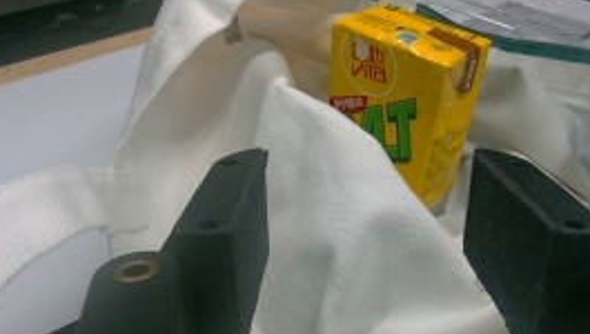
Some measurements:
Check if the spot at pixel (421, 125) is closer to camera than the spot at pixel (292, 274). -> no
How far back from the lens is the spot at pixel (337, 56)? -> The spot at pixel (337, 56) sits about 9.3 inches away.
Does the spot at pixel (524, 252) lie farther from the camera than the spot at pixel (156, 148)? -> no
Length of the straight line joining the spot at pixel (156, 148) and the spot at pixel (292, 274)? -> Straight line: 3.9 inches.
By how much does the camera's distance to the spot at pixel (16, 45) exceed its distance to the spot at pixel (577, 181)? -> The spot at pixel (16, 45) is 56.7 inches farther back.
Work out how far the spot at pixel (524, 252) is from the spot at pixel (421, 125). -> They're about 5.7 inches apart.
Determine the distance from the spot at pixel (577, 181) to the spot at pixel (337, 56). -> roughly 6.0 inches
